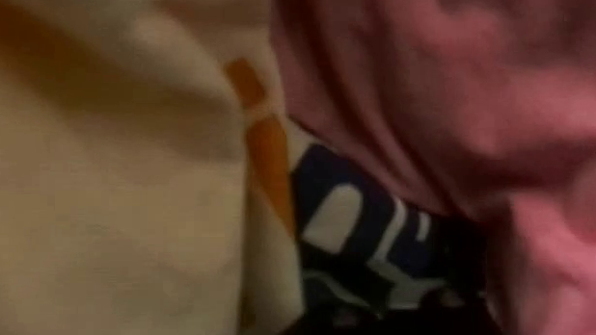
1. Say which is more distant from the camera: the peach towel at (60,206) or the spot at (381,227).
The spot at (381,227)
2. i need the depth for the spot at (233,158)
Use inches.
~4.2 in
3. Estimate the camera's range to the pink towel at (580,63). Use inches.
~4.6 in
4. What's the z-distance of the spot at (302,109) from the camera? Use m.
~0.137 m
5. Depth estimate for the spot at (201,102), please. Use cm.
~10.2 cm
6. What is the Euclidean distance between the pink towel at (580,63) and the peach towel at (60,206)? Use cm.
~8.4 cm
